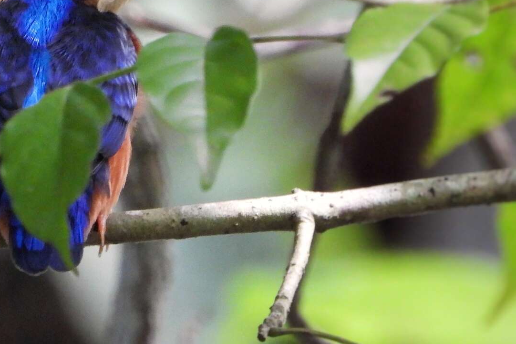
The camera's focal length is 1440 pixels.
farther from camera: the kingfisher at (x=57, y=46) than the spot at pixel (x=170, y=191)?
Nope.
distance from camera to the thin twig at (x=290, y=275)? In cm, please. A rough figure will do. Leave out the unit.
36
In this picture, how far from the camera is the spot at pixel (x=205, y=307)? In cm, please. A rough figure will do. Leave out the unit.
59
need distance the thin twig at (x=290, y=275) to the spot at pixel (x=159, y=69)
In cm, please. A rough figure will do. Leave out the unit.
7
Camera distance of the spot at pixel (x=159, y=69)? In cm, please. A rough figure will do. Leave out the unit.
34
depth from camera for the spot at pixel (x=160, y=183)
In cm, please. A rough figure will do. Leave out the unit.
51
